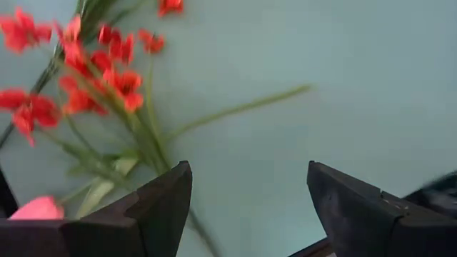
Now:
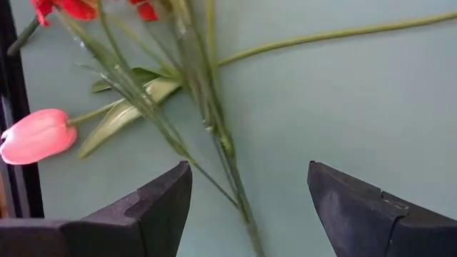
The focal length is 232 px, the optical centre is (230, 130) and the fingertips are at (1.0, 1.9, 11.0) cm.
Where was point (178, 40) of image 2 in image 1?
[133, 132]
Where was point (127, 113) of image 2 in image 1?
[105, 187]
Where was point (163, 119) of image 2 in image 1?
[132, 186]
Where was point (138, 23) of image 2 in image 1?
[100, 126]
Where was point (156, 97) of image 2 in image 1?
[123, 171]
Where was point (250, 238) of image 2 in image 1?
[207, 247]
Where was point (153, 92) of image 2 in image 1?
[121, 168]
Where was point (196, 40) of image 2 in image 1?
[144, 128]
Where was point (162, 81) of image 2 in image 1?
[124, 159]
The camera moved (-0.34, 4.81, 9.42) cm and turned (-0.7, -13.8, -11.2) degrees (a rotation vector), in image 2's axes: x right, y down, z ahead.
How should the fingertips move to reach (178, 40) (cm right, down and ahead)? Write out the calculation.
Same point in image 1: (133, 132)
Lens distortion: small
With the camera's turn undone = (133, 132) rotated by (0.7, 13.8, 11.2) degrees = (195, 117)
Parallax in y = 117 - 40 = 77 px
Pixels from centre = 117 - 130 = -13 px
Depth = (focal length × move down - pixels from centre × move ahead) / parallax = (232 × 4.81 - (-13) × 9.42) / 77 = (1115.92 - (-122.46)) / 77 = 1238.38 / 77 = 16.1 cm
Right of the camera = (x - centre x) × depth / focal length = (178 - 230) × 16.1 / 232 = -3.6 cm
Down from the camera = (y - centre y) × depth / focal length = (40 - 130) × 16.1 / 232 = -6.2 cm
From the fingertips = (right, down, depth) - fingertips = (-3.6, -6.2, 16.1) - (1.0, 1.9, 11.0) = (-4.6, -8.1, 5.1) cm
Would closing now pinch that exact spot? no
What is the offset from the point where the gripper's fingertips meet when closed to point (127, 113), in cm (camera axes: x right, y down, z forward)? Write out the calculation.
Same point in image 1: (105, 187)
Lens distortion: small
With the camera's turn undone = (105, 187) rotated by (0.7, 13.8, 11.2) degrees = (163, 161)
Parallax in y = 161 - 113 = 48 px
Pixels from centre = 161 - 130 = 31 px
Depth = (focal length × move down - pixels from centre × move ahead) / parallax = (232 × 4.81 - 31 × 9.42) / 48 = (1115.92 - 292.02) / 48 = 823.9 / 48 = 17.2 cm
Right of the camera = (x - centre x) × depth / focal length = (127 - 230) × 17.2 / 232 = -7.6 cm
Down from the camera = (y - centre y) × depth / focal length = (113 - 130) × 17.2 / 232 = -1.3 cm
From the fingertips = (right, down, depth) - fingertips = (-7.6, -1.3, 17.2) - (1.0, 1.9, 11.0) = (-8.6, -3.2, 6.2) cm
Would closing now pinch that exact spot? no
